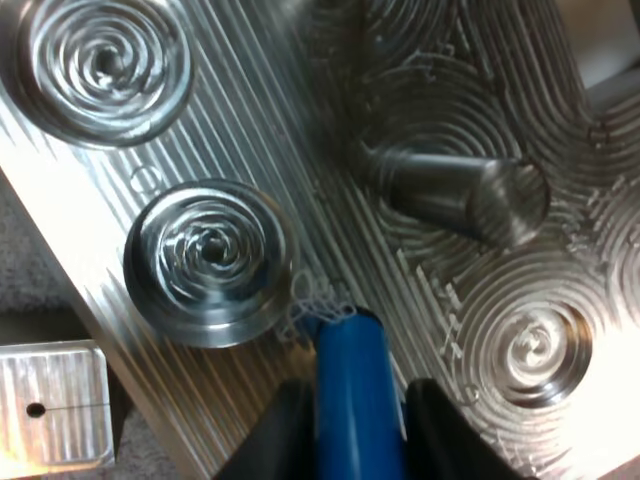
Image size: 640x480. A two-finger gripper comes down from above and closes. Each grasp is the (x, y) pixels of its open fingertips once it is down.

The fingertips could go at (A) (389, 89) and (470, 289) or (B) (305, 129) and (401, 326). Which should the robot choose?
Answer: A

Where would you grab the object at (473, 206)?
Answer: [[420, 273], [466, 102]]

